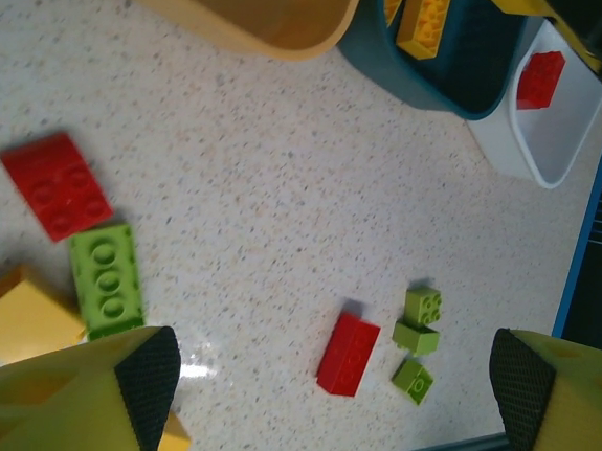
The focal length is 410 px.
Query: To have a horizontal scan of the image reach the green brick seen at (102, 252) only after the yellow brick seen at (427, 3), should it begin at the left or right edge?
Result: right
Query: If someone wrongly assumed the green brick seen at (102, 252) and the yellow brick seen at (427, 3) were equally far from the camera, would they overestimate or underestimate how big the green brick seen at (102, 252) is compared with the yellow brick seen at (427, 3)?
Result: overestimate
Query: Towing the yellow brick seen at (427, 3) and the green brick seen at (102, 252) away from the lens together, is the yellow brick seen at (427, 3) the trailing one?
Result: no
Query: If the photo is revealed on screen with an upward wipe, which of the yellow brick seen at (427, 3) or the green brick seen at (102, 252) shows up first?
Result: the green brick
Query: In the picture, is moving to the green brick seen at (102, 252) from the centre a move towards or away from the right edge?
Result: away from
